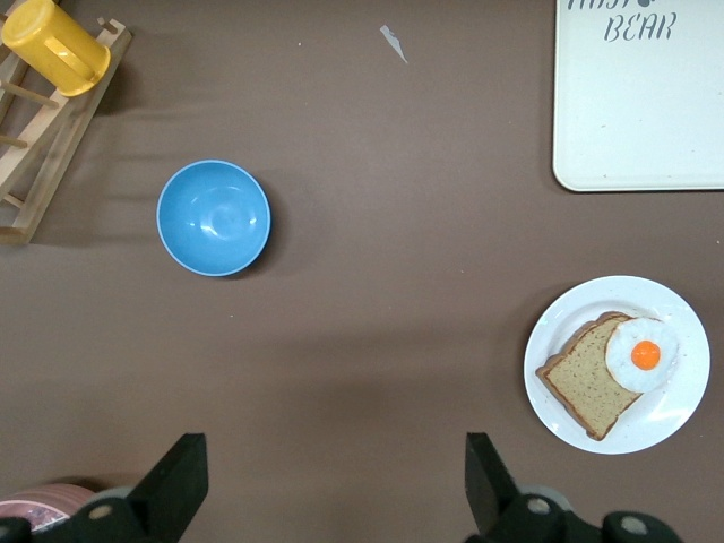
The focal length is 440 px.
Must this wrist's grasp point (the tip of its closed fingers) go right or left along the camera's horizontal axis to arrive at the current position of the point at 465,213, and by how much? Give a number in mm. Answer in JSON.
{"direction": "right", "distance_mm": 135}

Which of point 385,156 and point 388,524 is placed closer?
point 385,156

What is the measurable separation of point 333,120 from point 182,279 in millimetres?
280

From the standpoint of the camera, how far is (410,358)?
22.19 inches

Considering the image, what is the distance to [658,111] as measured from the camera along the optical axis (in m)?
0.525

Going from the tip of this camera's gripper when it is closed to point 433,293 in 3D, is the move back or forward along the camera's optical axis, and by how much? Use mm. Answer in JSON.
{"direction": "forward", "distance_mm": 391}

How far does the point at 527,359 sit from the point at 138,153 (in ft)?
1.817

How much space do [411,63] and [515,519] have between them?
1.759ft

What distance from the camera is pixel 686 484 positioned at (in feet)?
1.854

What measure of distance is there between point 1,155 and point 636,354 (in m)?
0.811

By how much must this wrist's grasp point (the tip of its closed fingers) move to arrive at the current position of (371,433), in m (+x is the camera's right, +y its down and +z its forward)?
(0.018, 0.144, 0.410)

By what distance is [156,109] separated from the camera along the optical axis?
1.797 feet

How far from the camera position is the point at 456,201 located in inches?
21.45

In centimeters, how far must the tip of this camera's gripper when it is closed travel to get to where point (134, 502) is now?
7.2

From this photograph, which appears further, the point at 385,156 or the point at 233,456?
the point at 233,456

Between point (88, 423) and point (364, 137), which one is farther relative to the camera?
point (88, 423)

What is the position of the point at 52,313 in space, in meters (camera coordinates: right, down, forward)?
(-0.415, 0.050, 0.576)

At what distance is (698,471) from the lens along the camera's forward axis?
0.563 metres

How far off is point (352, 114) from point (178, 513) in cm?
49.4

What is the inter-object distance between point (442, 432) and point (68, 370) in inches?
19.90

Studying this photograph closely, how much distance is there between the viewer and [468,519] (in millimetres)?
579

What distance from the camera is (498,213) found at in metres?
0.544

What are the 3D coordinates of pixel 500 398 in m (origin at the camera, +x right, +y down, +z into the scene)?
(0.174, 0.158, 0.564)

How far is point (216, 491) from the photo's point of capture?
58.9cm

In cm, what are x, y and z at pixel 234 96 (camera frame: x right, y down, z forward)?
(-16.3, -22.4, 54.3)
